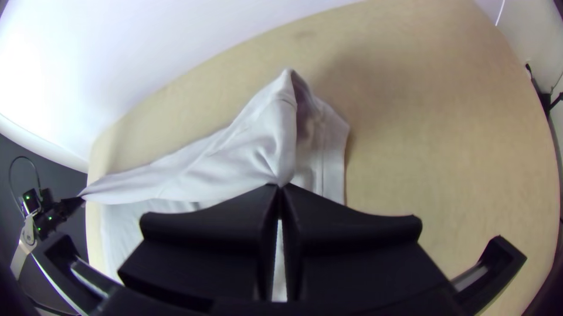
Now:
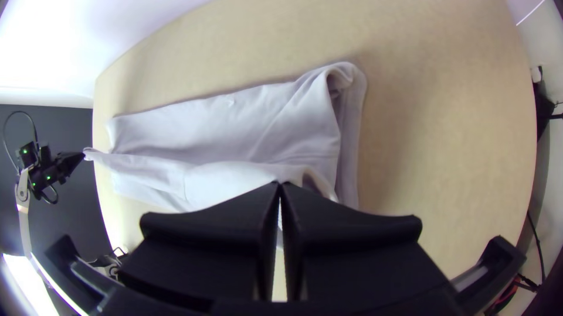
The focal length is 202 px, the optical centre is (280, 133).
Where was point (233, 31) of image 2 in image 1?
[208, 97]
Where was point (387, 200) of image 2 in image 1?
hidden
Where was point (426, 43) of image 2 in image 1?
[402, 69]
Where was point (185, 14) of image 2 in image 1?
[169, 85]
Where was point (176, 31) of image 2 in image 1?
[160, 101]
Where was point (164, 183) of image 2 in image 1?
hidden
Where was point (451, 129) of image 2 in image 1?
[452, 154]
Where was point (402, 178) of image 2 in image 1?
hidden
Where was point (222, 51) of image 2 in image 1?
[198, 118]
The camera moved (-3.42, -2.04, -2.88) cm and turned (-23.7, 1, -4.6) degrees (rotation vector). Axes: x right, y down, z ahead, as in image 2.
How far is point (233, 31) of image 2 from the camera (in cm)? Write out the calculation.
In image 1: (208, 97)
Lens distortion: too large to triangulate
Depth by eye: about 26.7 cm
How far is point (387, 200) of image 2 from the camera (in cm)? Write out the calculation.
In image 1: hidden, so can't triangulate
Depth by eye: about 19.4 cm
